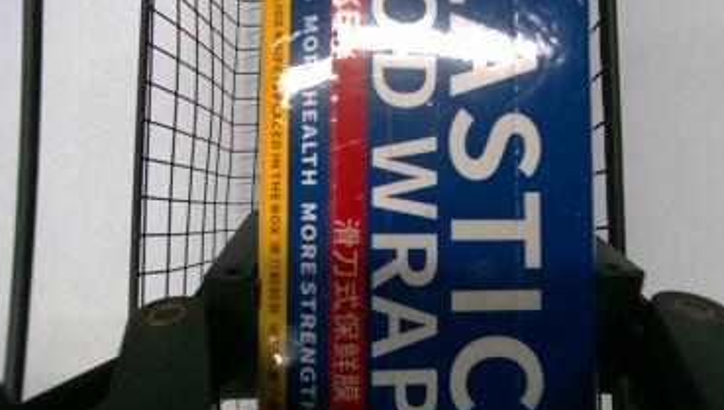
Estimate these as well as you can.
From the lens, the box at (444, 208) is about 6 cm away.
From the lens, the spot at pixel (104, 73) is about 24 cm away.
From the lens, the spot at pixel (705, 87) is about 17 cm away.
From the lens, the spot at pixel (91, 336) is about 23 cm away.
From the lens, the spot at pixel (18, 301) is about 10 cm away.
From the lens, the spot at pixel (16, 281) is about 10 cm away.
